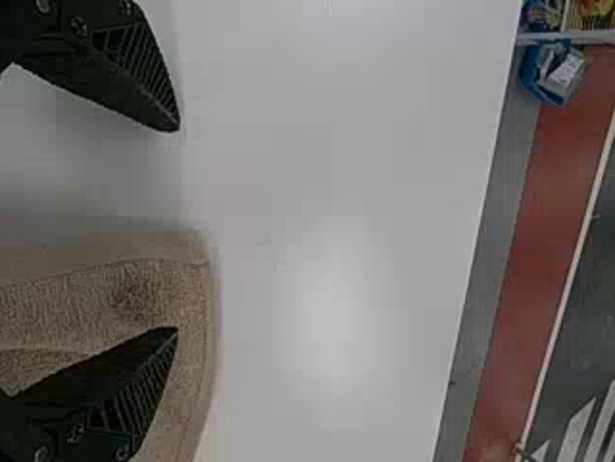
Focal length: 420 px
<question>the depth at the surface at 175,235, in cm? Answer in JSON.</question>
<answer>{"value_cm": 21.9}</answer>
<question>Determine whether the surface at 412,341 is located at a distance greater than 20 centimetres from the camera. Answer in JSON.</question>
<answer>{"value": true}</answer>
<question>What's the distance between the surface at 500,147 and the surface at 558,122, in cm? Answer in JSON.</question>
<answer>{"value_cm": 49.9}</answer>
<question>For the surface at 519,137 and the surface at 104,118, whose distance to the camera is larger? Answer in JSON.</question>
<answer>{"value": "surface at 519,137"}</answer>
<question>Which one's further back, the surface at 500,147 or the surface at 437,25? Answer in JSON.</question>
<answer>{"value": "surface at 500,147"}</answer>
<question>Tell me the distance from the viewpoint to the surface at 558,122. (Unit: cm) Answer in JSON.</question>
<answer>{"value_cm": 196.4}</answer>
